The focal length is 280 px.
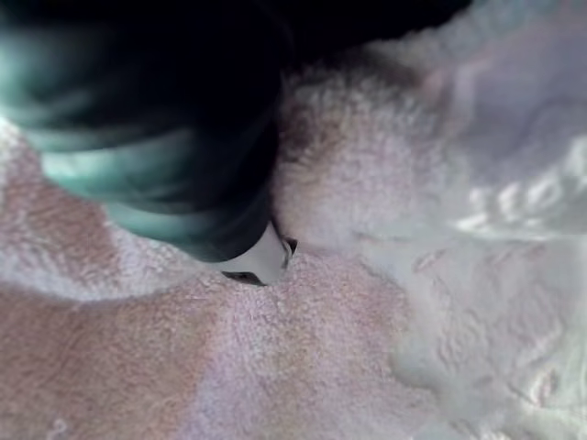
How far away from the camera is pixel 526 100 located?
3.42 inches

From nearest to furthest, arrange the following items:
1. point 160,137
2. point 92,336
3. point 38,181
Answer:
point 160,137, point 38,181, point 92,336

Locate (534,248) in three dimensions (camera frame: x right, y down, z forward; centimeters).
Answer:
(11.0, 0.8, 12.3)

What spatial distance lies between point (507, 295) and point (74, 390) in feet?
0.613

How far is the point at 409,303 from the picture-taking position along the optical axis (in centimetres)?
14.3

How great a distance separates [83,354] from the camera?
9.9cm

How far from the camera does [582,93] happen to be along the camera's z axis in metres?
0.079

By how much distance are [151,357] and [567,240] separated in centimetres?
17.5

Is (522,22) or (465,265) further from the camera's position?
(465,265)

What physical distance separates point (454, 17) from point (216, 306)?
125 mm

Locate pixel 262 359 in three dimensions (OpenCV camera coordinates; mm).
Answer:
(-10, 57, 123)

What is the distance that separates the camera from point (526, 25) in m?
0.076

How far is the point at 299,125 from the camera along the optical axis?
80 millimetres

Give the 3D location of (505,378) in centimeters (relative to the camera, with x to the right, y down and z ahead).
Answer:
(11.7, 7.9, 14.8)

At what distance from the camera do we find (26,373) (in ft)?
0.285

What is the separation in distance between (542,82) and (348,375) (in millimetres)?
135

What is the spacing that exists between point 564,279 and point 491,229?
0.046 m

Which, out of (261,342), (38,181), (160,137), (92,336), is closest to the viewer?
(160,137)

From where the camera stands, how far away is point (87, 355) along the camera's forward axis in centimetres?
9.9

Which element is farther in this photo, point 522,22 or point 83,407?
point 83,407

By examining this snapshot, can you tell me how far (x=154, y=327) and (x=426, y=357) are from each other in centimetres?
13.7

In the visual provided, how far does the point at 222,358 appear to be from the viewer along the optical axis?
0.389 ft

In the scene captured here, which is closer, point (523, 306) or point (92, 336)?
point (92, 336)
